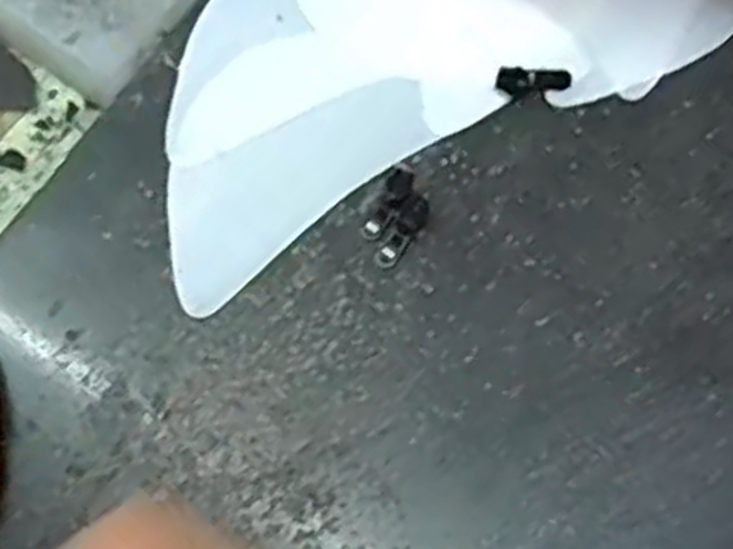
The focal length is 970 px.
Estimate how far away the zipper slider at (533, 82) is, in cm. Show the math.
Edges: (494, 82), (572, 82)
Actual span: about 3.0 cm
Apparent span = 572 - 494 = 78 px
Depth = focal length * actual span / apparent span = 970 * 3.0 / 78 = 37.3 cm
